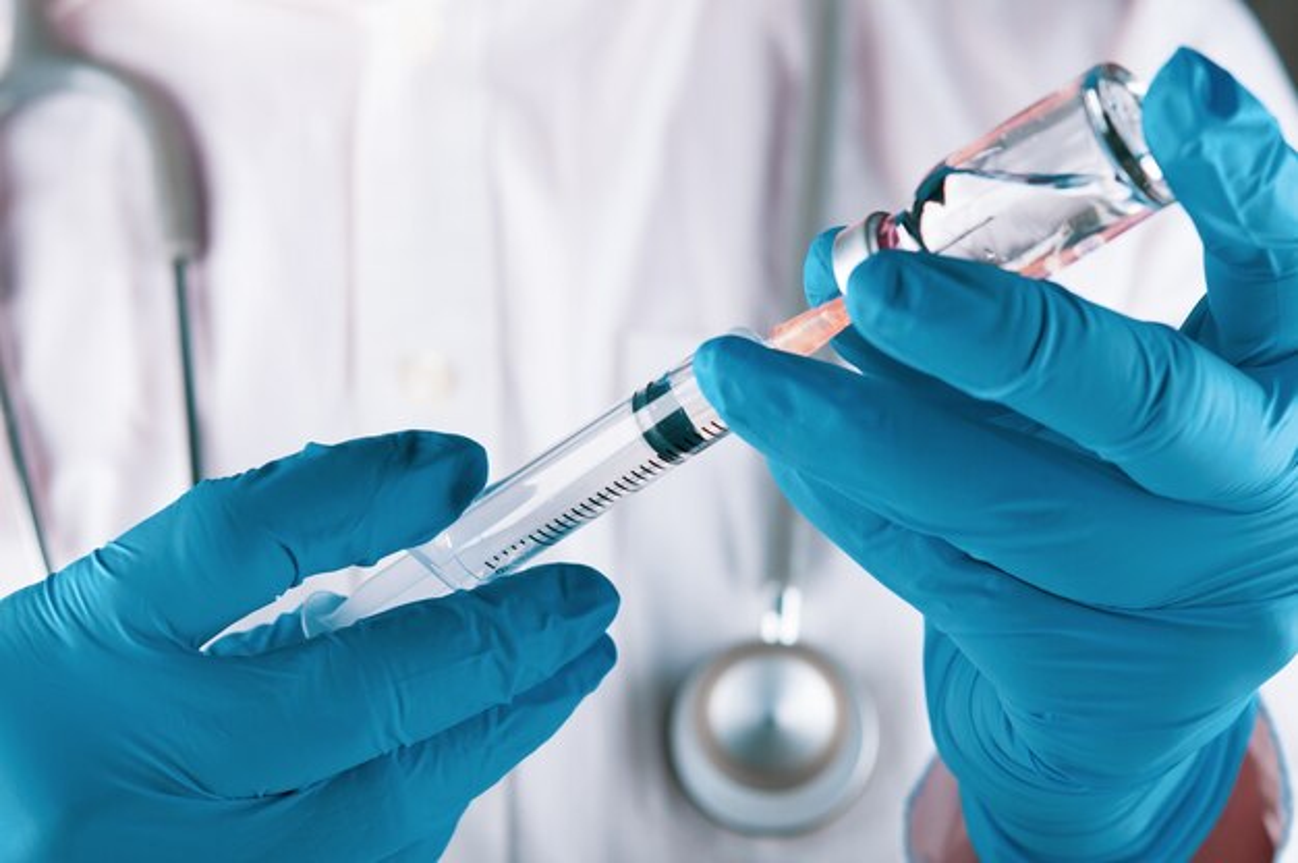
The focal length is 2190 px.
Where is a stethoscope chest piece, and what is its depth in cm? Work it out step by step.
Location: (772, 739)
Opposite edges: (670, 733), (878, 745)
Apparent span = √((878 − 670)² + (745 − 733)²) = 208 px
True span ≈ 4.5 cm
Distance = focal length × true span / apparent span = 2190 × 4.5 / 208 = 47.4 cm
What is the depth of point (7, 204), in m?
0.512
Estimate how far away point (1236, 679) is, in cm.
38.5
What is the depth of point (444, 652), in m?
0.396
